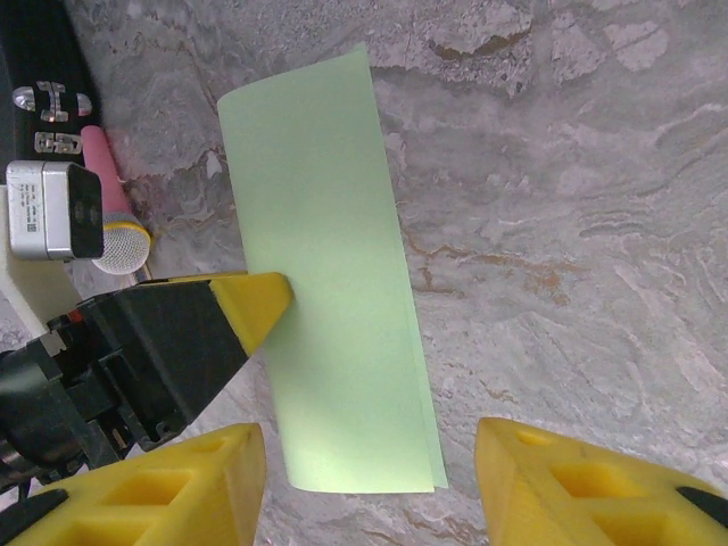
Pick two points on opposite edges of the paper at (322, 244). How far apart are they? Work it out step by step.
True size ~ 21.6 cm
Endpoints: (290, 72), (369, 491)
Size in pixels = sqrt((369 - 290)**2 + (491 - 72)**2) = 426 px
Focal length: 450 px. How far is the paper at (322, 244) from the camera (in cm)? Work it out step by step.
Depth = focal length * true size / size in pixels = 450 * 21.6 / 426 = 22.8 cm
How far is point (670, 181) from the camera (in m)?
0.118
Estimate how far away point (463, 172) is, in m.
0.164
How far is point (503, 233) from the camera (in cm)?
15.6
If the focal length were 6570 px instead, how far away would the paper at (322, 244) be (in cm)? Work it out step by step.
Depth = focal length * true size / size in pixels = 6570 * 21.6 / 426 = 333.1 cm
